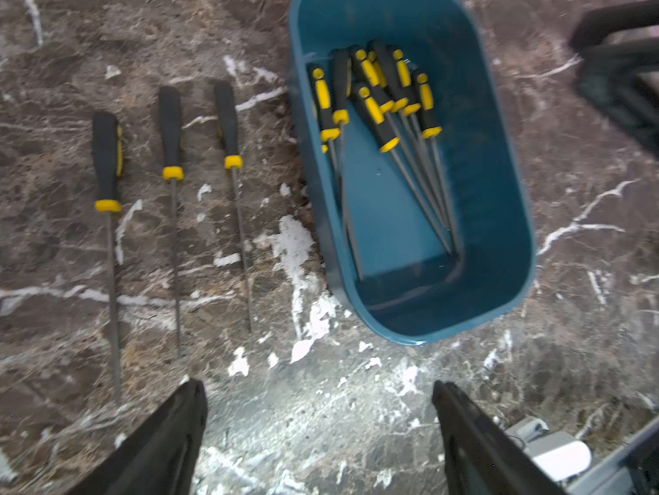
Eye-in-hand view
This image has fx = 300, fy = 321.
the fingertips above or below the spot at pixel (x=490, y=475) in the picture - Above.
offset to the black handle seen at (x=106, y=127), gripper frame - Left by 14 centimeters, up by 6 centimeters, forward by 13 centimeters.
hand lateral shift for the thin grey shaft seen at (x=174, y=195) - Left by 10 centimeters.
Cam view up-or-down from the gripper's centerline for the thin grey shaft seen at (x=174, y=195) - Up.
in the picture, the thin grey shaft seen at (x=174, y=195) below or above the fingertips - Above.
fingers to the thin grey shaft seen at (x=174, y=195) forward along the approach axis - 13 centimeters.
